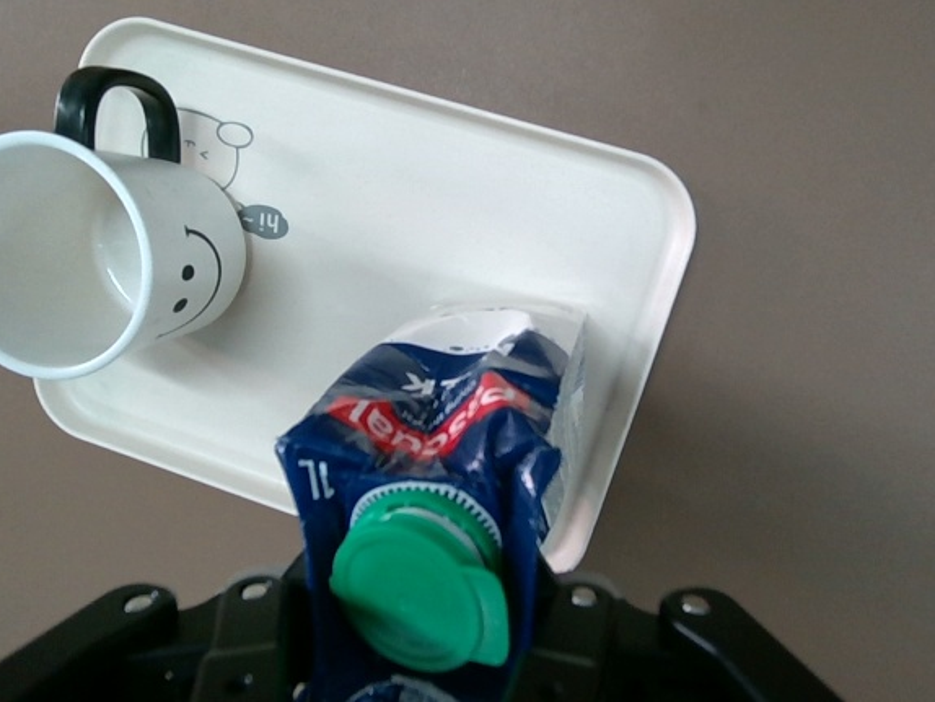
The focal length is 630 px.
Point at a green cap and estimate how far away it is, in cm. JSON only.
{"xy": [416, 583], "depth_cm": 11.0}
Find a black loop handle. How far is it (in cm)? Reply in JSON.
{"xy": [87, 83], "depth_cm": 25.1}
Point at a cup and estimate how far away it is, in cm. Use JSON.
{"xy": [90, 254], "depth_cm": 30.9}
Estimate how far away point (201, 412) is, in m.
0.338
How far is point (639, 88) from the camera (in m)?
0.285
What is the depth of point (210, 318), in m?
0.306
